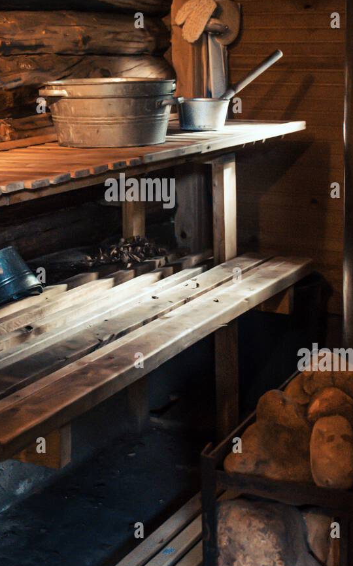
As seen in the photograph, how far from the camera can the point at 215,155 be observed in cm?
550

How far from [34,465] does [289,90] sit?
290 centimetres

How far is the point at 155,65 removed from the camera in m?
5.96

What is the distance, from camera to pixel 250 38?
6283mm

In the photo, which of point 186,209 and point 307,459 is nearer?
point 307,459

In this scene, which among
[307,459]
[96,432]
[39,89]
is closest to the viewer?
[307,459]

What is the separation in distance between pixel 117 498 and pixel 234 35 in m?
3.03

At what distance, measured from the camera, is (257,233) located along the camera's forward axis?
6.58 metres

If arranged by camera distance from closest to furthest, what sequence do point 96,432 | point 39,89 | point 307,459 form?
point 307,459, point 39,89, point 96,432

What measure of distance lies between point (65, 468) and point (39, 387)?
1942mm

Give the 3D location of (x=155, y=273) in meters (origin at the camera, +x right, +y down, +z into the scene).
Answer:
(-0.12, -0.05, 5.42)

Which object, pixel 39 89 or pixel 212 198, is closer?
pixel 39 89

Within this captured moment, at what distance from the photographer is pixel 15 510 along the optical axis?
5043mm

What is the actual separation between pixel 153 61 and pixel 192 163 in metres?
0.69

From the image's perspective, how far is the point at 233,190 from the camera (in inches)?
231

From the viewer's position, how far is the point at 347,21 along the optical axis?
143 inches

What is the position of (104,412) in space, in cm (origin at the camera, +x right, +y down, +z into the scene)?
(-43, 78, 579)

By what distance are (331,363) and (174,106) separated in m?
2.76

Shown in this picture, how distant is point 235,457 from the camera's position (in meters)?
3.43

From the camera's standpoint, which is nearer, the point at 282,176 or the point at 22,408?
the point at 22,408

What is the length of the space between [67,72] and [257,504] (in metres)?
2.54

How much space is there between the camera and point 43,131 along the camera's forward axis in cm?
491

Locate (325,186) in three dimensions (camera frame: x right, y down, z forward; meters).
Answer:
(0.98, -0.63, 6.28)
